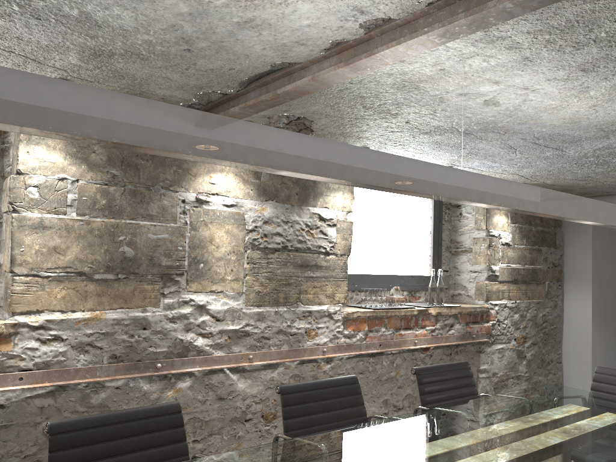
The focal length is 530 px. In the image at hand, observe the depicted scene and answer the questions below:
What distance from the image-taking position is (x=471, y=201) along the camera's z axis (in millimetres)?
1978

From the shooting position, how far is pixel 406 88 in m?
2.32

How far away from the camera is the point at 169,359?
2.81 meters

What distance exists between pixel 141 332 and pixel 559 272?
4.32 meters

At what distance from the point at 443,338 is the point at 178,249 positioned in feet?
7.63

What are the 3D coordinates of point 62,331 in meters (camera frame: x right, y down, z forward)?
(-1.15, 0.47, 2.51)

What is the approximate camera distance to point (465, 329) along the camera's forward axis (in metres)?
4.41

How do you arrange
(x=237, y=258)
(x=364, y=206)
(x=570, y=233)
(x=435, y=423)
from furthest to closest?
(x=570, y=233) → (x=364, y=206) → (x=237, y=258) → (x=435, y=423)

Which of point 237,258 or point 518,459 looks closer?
point 518,459

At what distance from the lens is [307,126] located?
3.08 m

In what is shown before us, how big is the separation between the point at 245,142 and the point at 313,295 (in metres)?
2.18

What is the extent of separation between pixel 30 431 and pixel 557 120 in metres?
2.94

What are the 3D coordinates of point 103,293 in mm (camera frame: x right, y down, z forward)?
(-1013, 311, 2637)

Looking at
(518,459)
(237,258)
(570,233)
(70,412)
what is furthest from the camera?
(570,233)

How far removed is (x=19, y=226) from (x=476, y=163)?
297cm

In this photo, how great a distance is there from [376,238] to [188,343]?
200cm

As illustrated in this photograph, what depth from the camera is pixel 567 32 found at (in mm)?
1724

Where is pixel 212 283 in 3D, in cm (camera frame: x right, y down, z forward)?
(-54, 30, 301)

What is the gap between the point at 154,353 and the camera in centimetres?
277

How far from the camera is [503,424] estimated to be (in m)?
2.32

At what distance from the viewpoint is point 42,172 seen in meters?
2.48

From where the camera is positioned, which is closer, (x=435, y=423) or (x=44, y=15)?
(x=44, y=15)

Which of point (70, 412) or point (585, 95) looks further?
point (70, 412)
